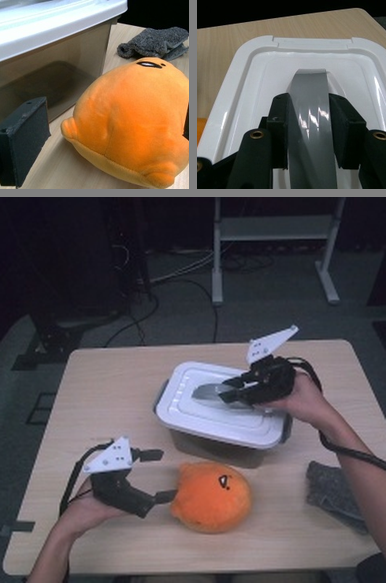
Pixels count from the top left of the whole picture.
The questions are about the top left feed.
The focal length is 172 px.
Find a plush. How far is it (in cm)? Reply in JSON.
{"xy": [131, 118], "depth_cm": 13.6}
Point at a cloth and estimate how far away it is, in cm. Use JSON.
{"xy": [155, 41], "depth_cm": 36.8}
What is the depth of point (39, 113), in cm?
8.5
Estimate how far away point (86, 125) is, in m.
0.154
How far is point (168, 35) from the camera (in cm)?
39.5
